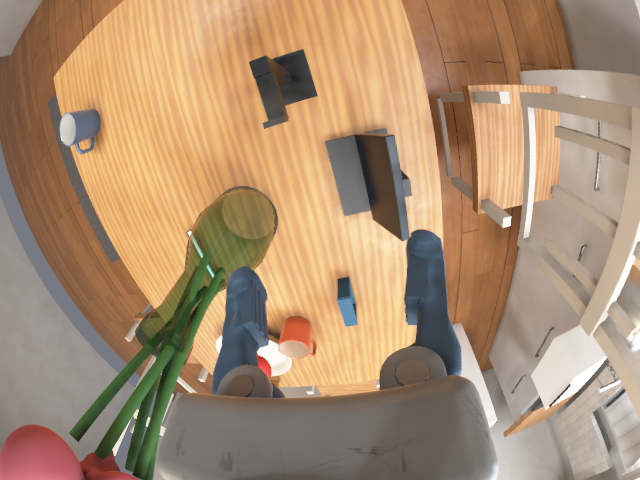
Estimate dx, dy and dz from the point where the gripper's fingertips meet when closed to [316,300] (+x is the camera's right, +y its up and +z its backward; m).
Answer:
(-0.015, -0.151, -0.547)

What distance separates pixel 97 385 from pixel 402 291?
5209mm

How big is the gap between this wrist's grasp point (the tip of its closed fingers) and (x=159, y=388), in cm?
23.3

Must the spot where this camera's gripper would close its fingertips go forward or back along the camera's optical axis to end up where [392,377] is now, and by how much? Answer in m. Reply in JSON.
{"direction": "back", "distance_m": 0.066}

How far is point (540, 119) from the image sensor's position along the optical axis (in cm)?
58.5

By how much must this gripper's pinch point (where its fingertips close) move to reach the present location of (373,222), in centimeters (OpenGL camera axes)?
(11.2, 5.2, -42.2)

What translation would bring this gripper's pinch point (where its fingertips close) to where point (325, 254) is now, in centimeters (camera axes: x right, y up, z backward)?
(0.7, -2.1, -47.1)

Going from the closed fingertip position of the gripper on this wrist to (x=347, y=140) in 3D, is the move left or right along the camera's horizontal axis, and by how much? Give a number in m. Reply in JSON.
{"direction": "right", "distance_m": 0.046}

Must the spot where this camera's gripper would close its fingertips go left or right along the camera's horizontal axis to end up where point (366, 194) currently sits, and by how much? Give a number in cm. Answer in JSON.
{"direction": "right", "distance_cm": 8.8}

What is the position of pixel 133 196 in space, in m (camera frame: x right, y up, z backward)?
(-0.505, 0.118, -0.543)

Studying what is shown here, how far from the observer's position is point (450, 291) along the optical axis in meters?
1.620

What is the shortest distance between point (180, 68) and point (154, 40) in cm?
11.8

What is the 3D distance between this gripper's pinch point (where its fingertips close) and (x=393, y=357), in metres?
0.065

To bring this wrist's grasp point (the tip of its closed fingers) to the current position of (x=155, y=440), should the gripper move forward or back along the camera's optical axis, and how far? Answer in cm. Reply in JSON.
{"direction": "forward", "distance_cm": 2.2}

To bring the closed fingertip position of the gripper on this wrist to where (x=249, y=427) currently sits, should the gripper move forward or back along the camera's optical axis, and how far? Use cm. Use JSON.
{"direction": "back", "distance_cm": 8.3}

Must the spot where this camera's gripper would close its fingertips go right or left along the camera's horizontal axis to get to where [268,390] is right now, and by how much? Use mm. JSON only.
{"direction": "left", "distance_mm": 21}

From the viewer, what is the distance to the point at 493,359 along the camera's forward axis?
1.920 m

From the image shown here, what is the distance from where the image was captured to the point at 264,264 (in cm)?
61.9

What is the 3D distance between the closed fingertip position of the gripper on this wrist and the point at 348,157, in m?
0.383

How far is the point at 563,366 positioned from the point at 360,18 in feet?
3.592
